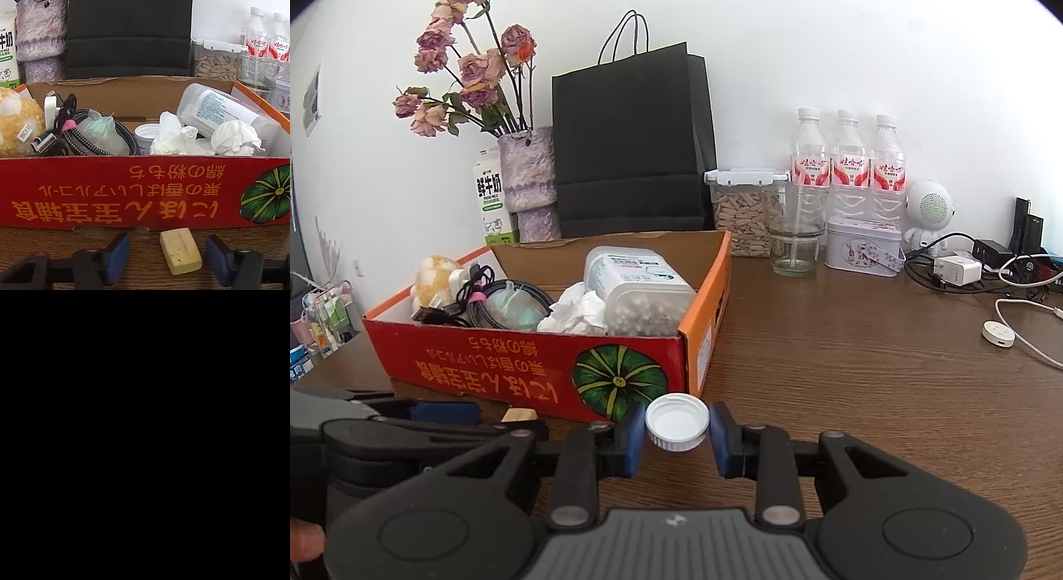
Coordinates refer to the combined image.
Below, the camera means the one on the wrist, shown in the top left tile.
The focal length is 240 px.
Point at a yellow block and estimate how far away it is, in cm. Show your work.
Pixel: (180, 251)
Edge pixels: (164, 256), (196, 245)
Size in the image = sqrt((196 - 164)^2 + (256 - 245)^2) = 34 px
True size: about 2.3 cm
Distance from the camera = focal length * true size / size in the image = 240 * 2.3 / 34 = 16.2 cm
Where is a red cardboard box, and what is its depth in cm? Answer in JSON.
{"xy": [107, 191], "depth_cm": 14.9}
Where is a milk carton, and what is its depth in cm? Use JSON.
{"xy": [4, 53], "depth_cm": 40.7}
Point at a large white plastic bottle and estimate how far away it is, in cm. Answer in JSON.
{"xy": [219, 111], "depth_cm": 19.2}
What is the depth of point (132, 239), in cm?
17.4
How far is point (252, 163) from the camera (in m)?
0.146
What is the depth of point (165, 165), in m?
0.141
